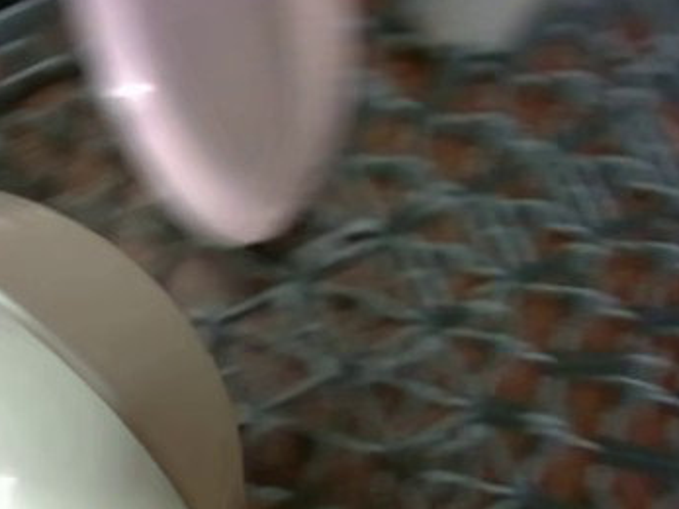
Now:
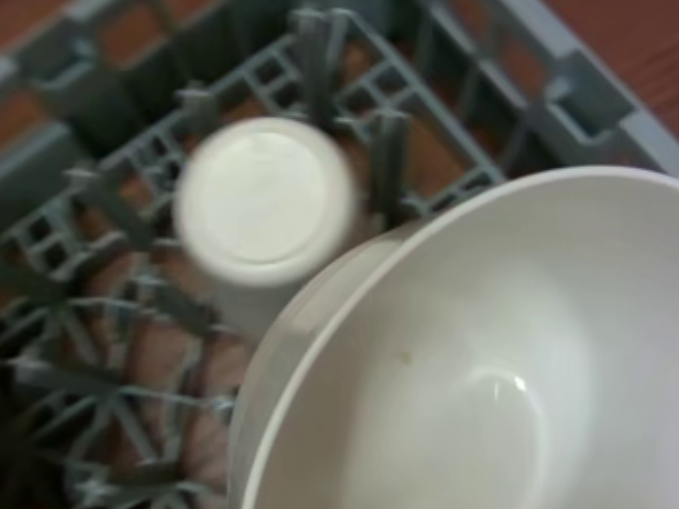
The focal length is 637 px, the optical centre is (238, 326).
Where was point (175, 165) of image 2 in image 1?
out of view
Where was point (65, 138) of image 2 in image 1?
out of view
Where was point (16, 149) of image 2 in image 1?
out of view
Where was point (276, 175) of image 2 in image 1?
out of view
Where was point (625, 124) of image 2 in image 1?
out of view
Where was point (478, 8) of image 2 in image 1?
out of view
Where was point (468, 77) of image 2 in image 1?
out of view
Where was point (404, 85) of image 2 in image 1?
out of view
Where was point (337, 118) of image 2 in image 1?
out of view
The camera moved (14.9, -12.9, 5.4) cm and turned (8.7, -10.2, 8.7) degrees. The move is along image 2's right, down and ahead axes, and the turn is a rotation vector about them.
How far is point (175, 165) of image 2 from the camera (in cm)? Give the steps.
Match in image 1: out of view, so can't triangulate
Depth by eye ~ 32.7 cm
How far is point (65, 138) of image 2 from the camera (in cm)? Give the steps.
Match in image 1: out of view, so can't triangulate
Depth by eye ~ 29.2 cm
